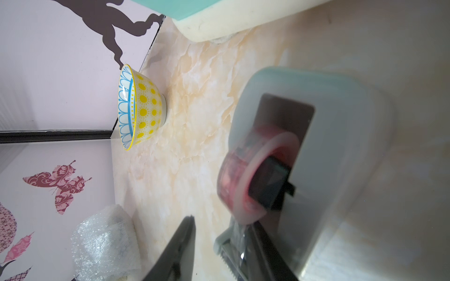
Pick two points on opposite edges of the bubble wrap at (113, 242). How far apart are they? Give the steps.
Physical size: about 15.3 cm
Edges: (72, 250), (136, 238)
Size in the image = sqrt((136 - 72)^2 + (250 - 238)^2) = 65 px
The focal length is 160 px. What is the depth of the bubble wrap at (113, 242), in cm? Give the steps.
Depth = focal length * physical size / size in the image = 160 * 15.3 / 65 = 37.7 cm
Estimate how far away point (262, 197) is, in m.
0.070
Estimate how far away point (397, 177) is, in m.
0.073
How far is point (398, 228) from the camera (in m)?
0.073
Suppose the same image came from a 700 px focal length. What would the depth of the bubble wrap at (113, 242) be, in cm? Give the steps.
Depth = focal length * physical size / size in the image = 700 * 15.3 / 65 = 164.8 cm
